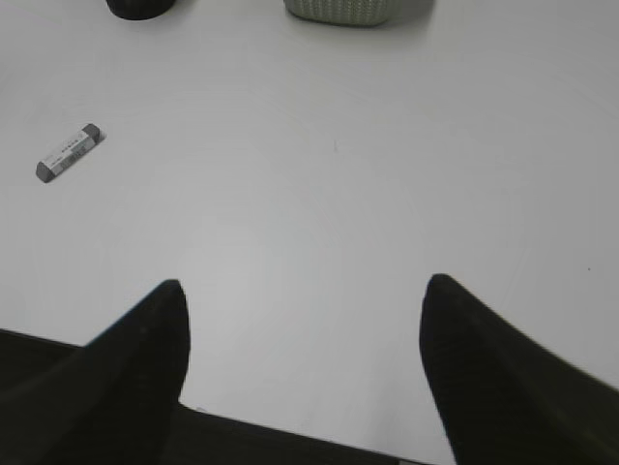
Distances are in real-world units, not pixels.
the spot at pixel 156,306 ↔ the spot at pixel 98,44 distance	47.5 cm.
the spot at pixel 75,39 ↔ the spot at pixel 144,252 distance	26.9 cm.
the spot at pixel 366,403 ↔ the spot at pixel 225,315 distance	11.6 cm.
